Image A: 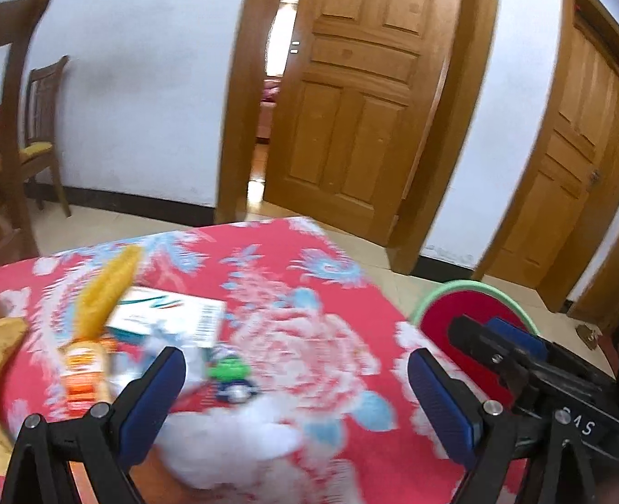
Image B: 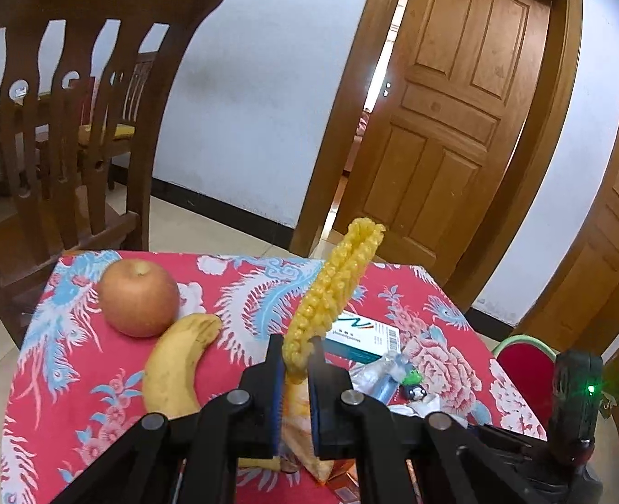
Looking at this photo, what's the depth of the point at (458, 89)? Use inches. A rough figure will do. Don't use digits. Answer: forty-five inches
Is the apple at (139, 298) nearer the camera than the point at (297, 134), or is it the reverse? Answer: the apple at (139, 298)
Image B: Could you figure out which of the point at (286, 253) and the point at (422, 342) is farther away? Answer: the point at (286, 253)
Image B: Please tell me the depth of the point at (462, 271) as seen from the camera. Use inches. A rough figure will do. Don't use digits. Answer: fifty-three inches
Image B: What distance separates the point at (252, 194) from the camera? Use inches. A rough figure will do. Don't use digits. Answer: fifty-five inches
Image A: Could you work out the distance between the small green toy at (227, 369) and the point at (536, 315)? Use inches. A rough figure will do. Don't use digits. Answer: seventy-seven inches
